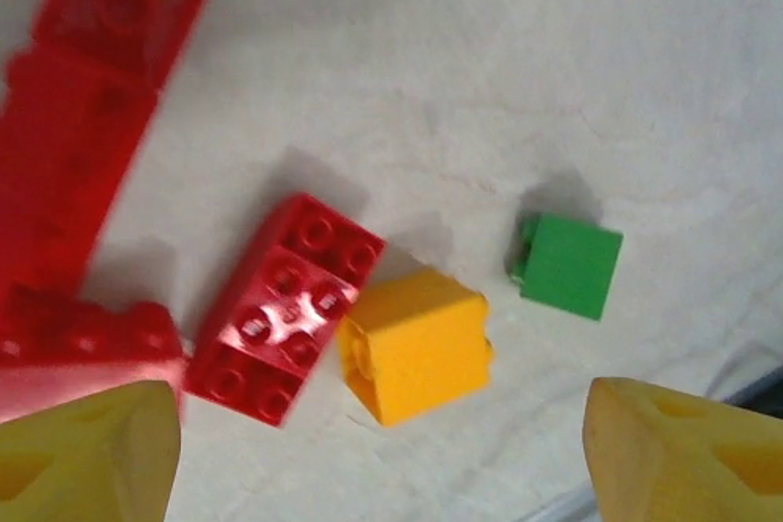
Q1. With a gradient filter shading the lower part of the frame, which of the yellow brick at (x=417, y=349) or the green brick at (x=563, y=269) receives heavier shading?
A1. the yellow brick

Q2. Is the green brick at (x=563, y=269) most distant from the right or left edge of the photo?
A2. left

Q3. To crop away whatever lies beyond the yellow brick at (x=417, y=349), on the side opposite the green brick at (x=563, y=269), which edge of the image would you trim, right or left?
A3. left

